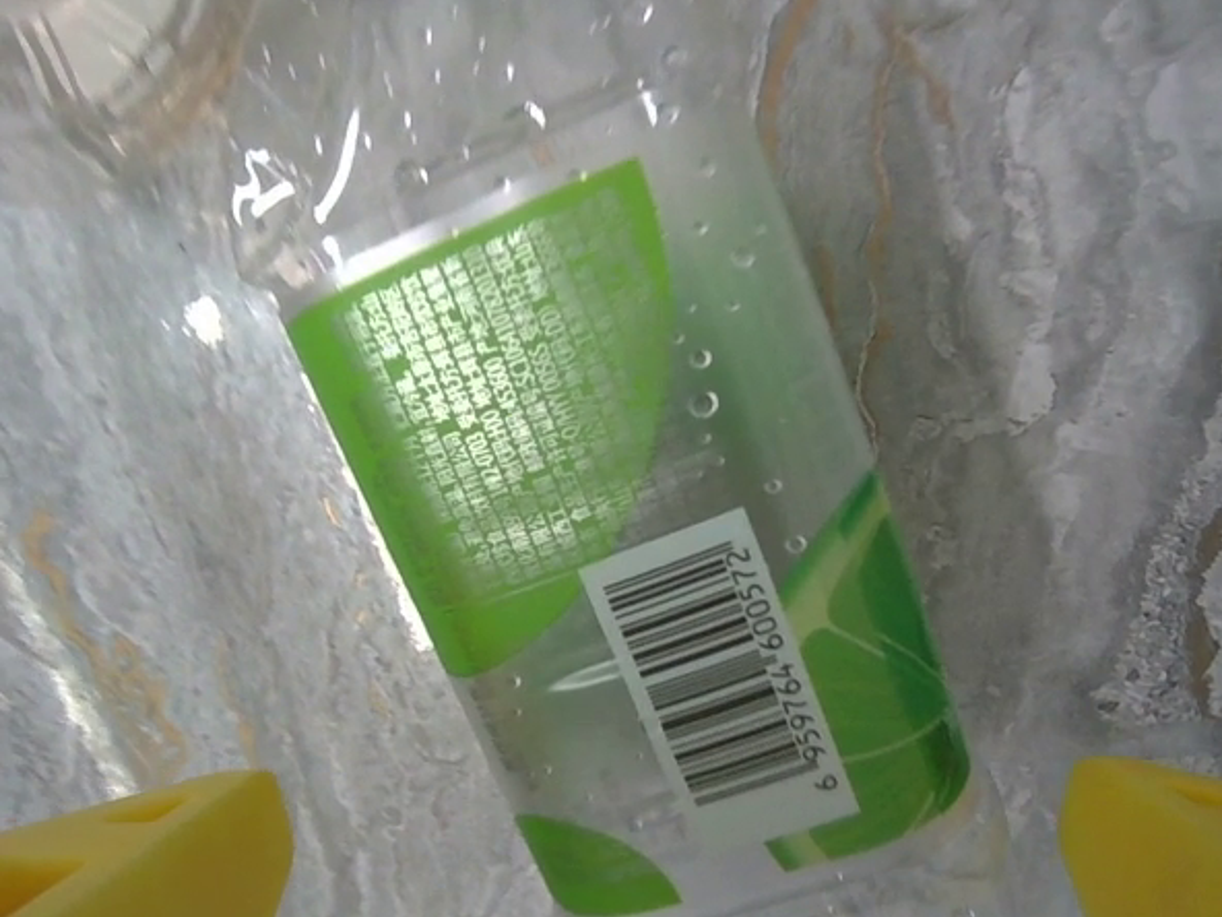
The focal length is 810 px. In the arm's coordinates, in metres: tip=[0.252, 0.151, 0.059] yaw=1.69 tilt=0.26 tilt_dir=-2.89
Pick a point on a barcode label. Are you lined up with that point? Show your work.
Barcode label: at (686, 604)
Where the gripper would land: (672, 797)
Gap right in the picture ≈ 0.002 m
Gap up in the picture ≈ 0.026 m
Picture right, in the arm's axes = (cos(yaw), sin(yaw)) = (cos(1.69), sin(1.69)) = (-0.119, 0.993)
Picture up, in the arm's axes = (-sin(yaw), cos(yaw)) = (-0.993, -0.119)
Move = gap right · picture right + gap up · picture up = 0.002 · (-0.119, 0.993) + 0.026 · (-0.993, -0.119) = (-0.026, -0.001) m
Target = tip + move = (0.252, 0.151) + (-0.026, -0.001) = (0.226, 0.150) m
Length of the move = √((-0.026)² + (-0.001)²) = 0.026 m
Lined up (within 0.02 m)? 0.026 ≥ 0.02, so no
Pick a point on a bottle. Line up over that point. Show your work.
Bottle: at (521, 242)
Where the gripper would land: (672, 797)
Gap right in the picture ≈ -0.012 m
Gap up in the picture ≈ 0.061 m
Picture right, in the arm's axes = (cos(yaw), sin(yaw)) = (cos(1.69), sin(1.69)) = (-0.119, 0.993)
Picture up, in the arm's axes = (-sin(yaw), cos(yaw)) = (-0.993, -0.119)
Move = gap right · picture right + gap up · picture up = -0.012 · (-0.119, 0.993) + 0.061 · (-0.993, -0.119) = (-0.059, -0.019) m
Target = tip + move = (0.252, 0.151) + (-0.059, -0.019) = (0.193, 0.132) m
Length of the move = √((-0.059)² + (-0.019)²) = 0.062 m
Lined up before the move (within 0.02 m)? 0.062 ≥ 0.02, so no
